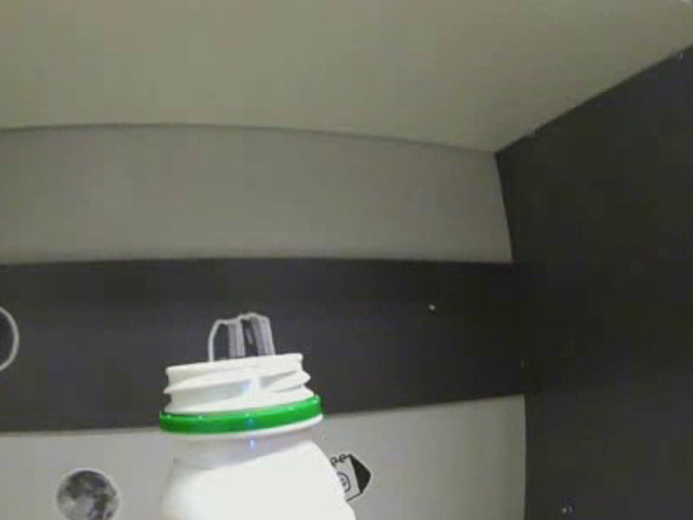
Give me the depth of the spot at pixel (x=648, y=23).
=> ~26 centimeters
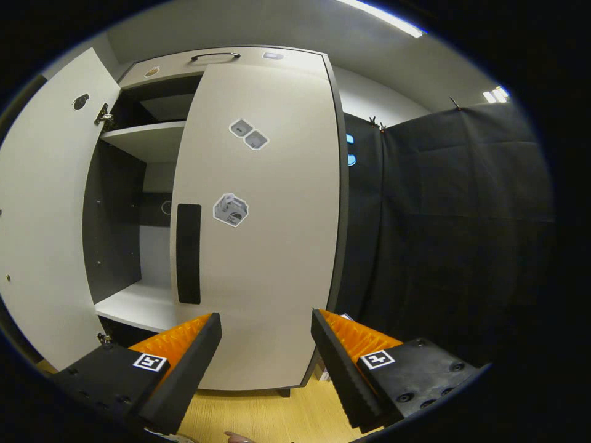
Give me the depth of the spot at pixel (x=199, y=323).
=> ~11 centimeters
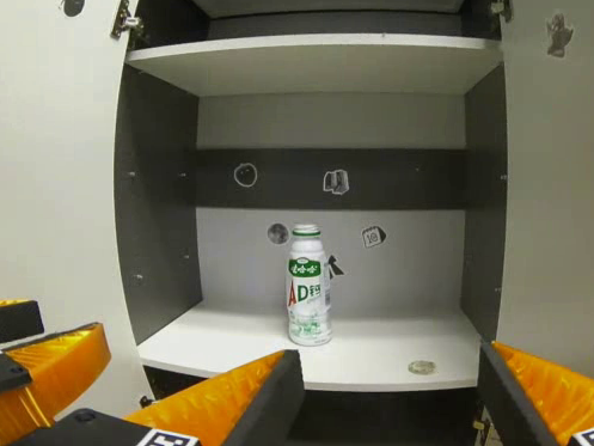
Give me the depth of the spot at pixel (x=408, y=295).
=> ~65 centimeters
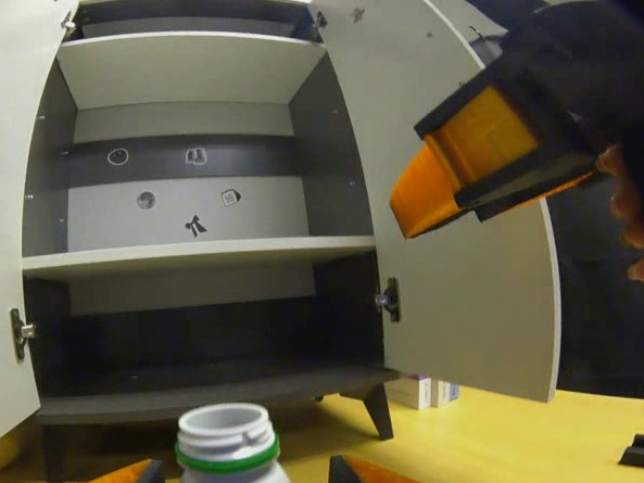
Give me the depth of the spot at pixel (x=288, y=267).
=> ~68 centimeters
